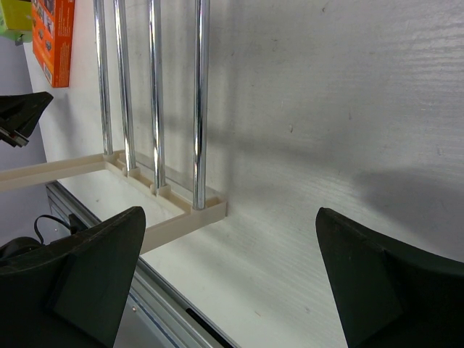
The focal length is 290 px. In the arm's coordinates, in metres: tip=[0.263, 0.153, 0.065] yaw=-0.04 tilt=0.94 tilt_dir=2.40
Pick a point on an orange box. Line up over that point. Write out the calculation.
Orange box: pixel (52, 14)
Going straight down, the gripper lands at: (292, 181)
Gap right in the image ~ -0.369 m
Gap up in the image ~ 0.145 m
Image right, in the arm's axes = (cos(yaw), sin(yaw)) = (cos(-0.04), sin(-0.04)) = (0.999, -0.040)
Image up, in the arm's axes = (-sin(yaw), cos(yaw)) = (0.040, 0.999)
Move = gap right * image right + gap up * image up = -0.369 * (0.999, -0.040) + 0.145 * (0.040, 0.999) = (-0.363, 0.160) m
Goal = tip + move = (0.263, 0.153) + (-0.363, 0.160) = (-0.100, 0.313) m
Distance to move = sqrt((-0.363)**2 + 0.160**2) = 0.397 m
Lined up already (within 0.02 m)? 0.397 >= 0.02, so no
